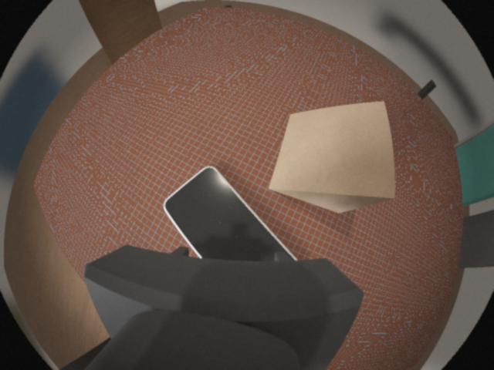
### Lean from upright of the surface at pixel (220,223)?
90 degrees

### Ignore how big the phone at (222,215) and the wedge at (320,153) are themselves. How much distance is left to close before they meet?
0.031 metres

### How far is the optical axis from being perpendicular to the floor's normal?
74 degrees

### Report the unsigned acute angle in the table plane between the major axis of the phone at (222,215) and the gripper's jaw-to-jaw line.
47 degrees

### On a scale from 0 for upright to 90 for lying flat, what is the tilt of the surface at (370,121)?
46 degrees

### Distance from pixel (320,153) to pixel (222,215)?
0.122 metres

